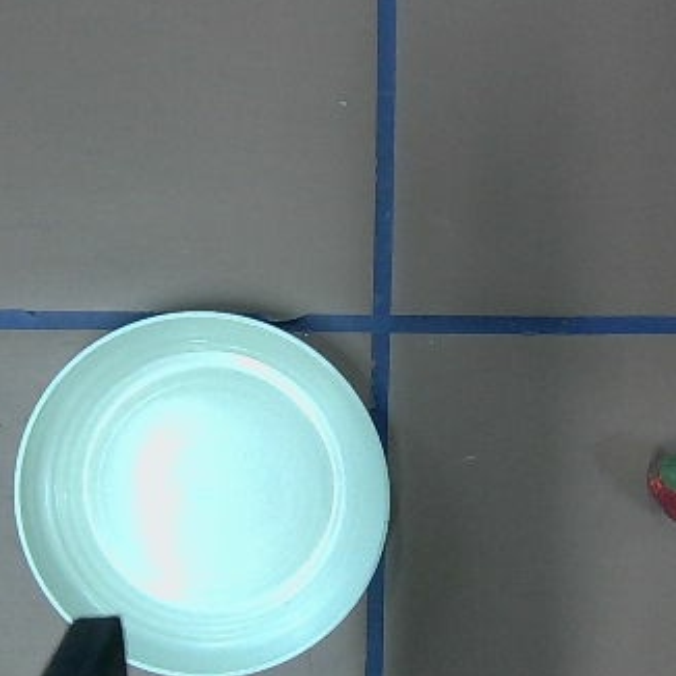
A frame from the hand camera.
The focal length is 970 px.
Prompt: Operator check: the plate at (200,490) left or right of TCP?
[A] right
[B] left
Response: B

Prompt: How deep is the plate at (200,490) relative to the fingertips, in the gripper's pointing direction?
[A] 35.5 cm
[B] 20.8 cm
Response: A

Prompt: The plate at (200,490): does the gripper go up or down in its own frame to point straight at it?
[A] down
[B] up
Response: A

